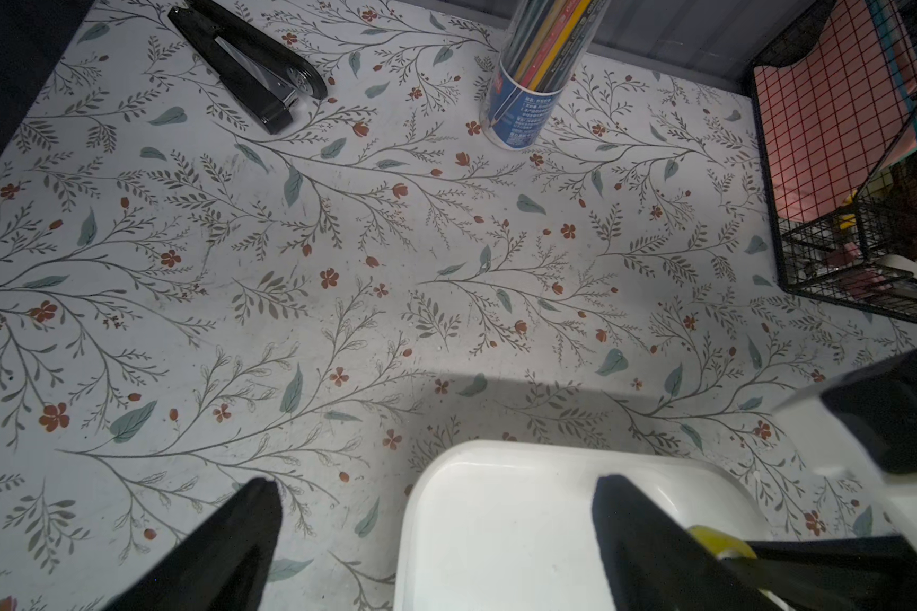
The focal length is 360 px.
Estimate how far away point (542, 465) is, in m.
0.285
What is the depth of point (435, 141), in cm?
36.8
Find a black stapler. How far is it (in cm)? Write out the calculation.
Position in the image: (261, 71)
Edge pixels: (218, 76), (262, 33)
Apparent size = √((262 − 218)² + (76 − 33)²) = 62 px
Actual size ≈ 5.5 cm
Distance from the camera = focal length × actual size / apparent size = 360 × 5.5 / 62 = 31.9 cm
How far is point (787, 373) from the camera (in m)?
0.347
